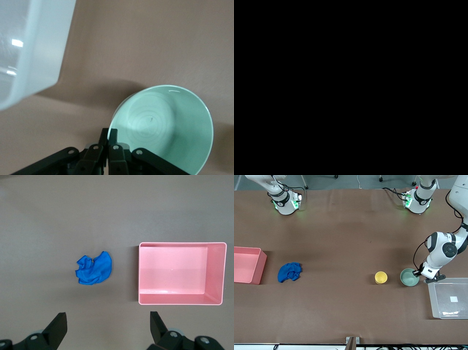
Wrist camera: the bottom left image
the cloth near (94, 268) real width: 6.3 in
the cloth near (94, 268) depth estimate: 24.2 in
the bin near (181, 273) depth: 24.6 in
